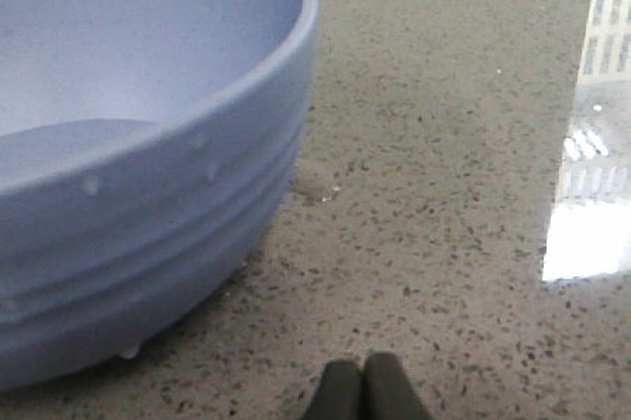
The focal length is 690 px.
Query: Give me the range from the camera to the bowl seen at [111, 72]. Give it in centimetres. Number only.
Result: 22.4
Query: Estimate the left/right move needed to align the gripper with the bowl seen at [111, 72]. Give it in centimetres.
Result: 8.1 left
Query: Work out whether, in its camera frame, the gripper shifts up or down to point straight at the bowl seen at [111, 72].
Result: up
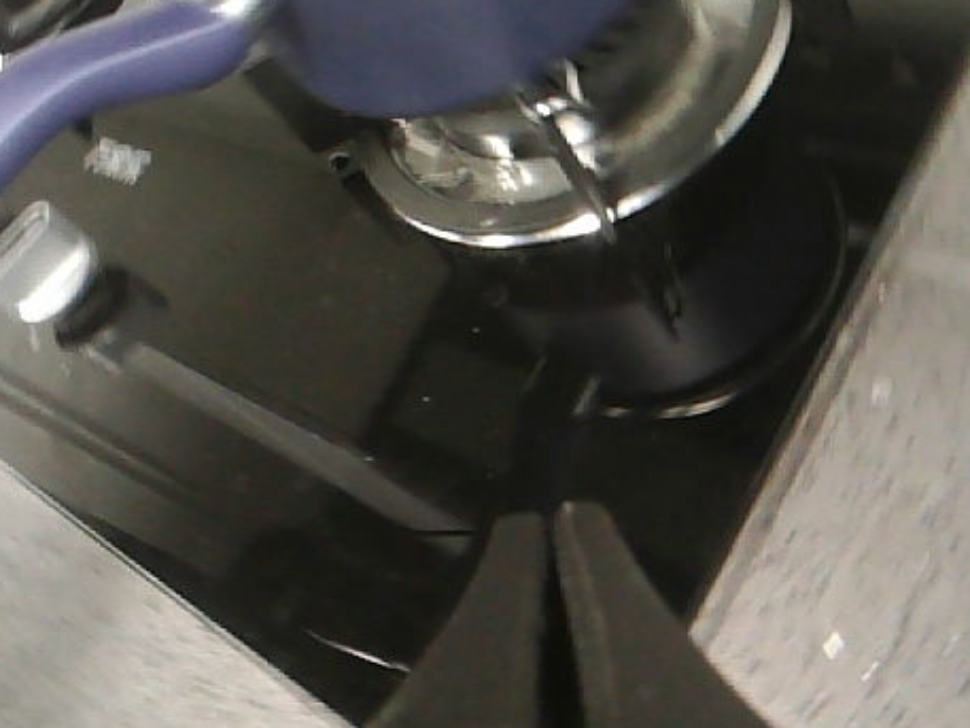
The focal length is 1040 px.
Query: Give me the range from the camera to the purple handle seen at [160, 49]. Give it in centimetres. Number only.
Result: 25.9
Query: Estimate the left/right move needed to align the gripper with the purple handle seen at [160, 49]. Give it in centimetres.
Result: 9.7 left
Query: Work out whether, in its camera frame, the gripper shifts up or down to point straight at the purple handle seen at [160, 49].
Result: up
